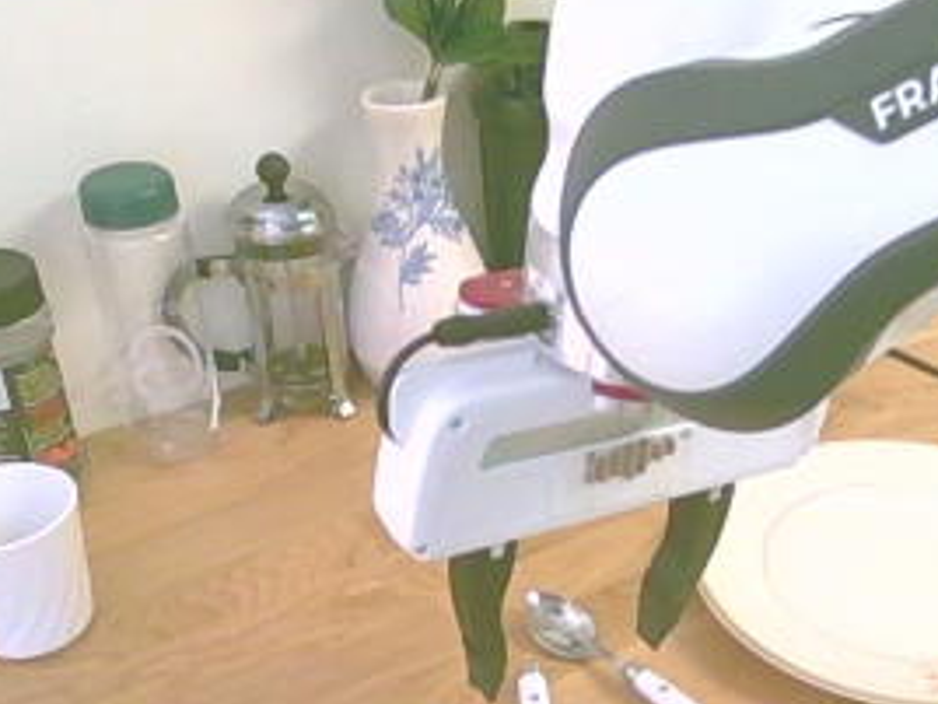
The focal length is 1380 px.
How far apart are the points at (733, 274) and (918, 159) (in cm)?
5.2
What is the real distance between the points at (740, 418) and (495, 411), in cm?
14.6
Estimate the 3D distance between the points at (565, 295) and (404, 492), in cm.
9.3
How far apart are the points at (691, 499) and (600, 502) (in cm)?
5.6
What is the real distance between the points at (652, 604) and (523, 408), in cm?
16.8
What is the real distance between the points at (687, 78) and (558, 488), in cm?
22.0
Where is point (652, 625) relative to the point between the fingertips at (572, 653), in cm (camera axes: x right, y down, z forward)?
3.8, -1.2, 1.0
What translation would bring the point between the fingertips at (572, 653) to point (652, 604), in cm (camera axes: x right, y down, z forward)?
3.8, -2.2, 0.6
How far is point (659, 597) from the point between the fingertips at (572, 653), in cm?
4.8
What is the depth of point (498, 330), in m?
0.498
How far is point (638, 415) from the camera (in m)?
0.544
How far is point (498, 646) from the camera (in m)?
0.592
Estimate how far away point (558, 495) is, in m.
0.545
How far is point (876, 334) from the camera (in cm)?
34.2
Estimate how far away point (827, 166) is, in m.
0.325
